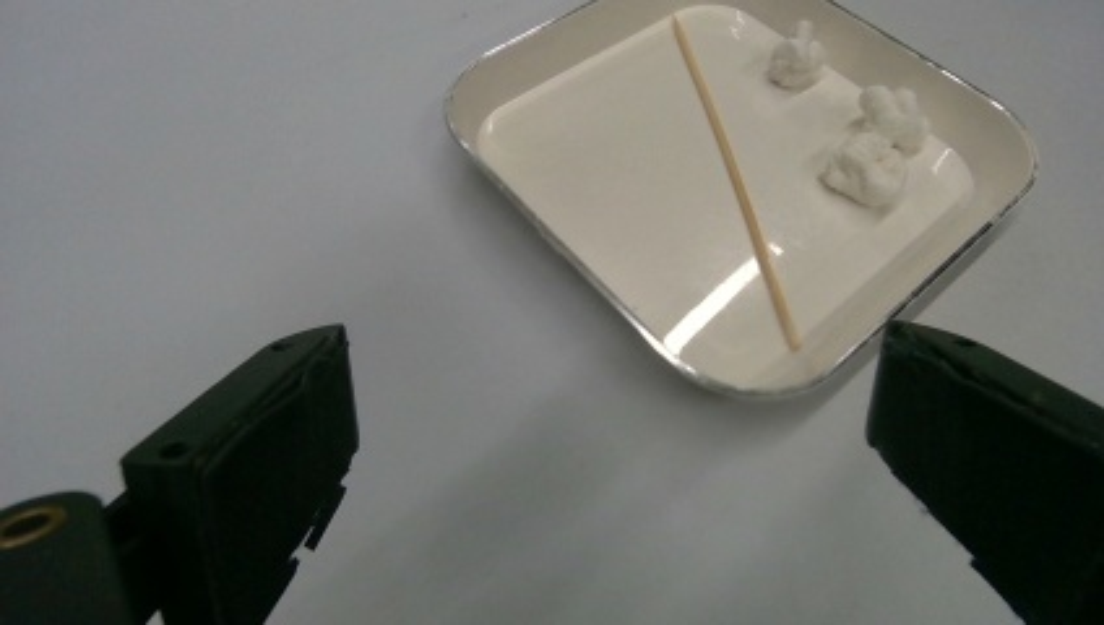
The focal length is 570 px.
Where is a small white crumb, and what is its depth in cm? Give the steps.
Pixel: (863, 175)
Endpoints: (837, 151), (901, 186)
Size in pixels = √((901 - 837)² + (186 - 151)²) = 73 px
Actual size ≈ 2.2 cm
Distance = focal length × actual size / size in pixels = 570 × 2.2 / 73 = 17.2 cm
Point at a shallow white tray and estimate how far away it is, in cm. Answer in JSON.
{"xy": [576, 118], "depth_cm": 20.5}
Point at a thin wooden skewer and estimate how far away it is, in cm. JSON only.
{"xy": [680, 32], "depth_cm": 22.7}
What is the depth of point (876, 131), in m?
0.190
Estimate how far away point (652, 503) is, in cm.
14.3
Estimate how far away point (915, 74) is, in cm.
19.9
